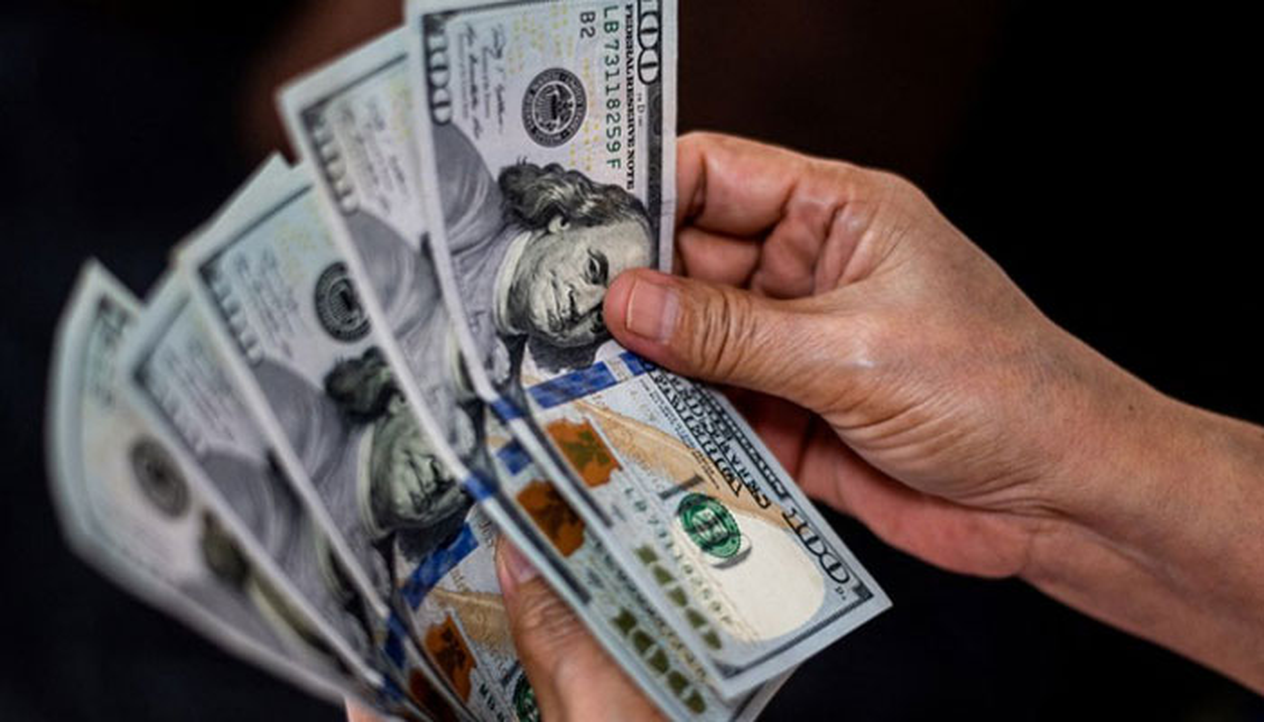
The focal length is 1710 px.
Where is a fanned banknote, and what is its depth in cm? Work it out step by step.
Location: (158, 506)
Endpoints: (60, 325), (327, 697)
Size in the image = √((327 - 60)² + (697 - 325)²) = 458 px
Actual size ≈ 12.0 cm
Distance = focal length · actual size / size in the image = 1710 · 12.0 / 458 = 44.8 cm
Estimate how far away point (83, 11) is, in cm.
49.6
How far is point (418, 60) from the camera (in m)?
0.53
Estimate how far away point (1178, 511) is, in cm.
62.3
